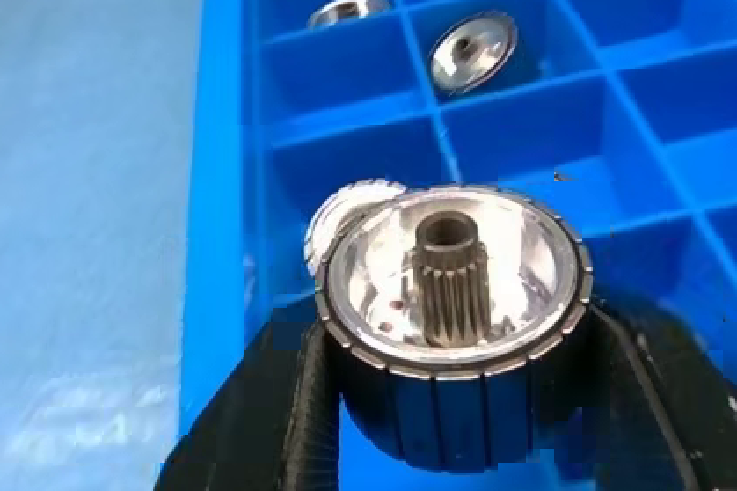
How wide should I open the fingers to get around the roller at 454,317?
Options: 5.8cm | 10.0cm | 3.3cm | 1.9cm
3.3cm
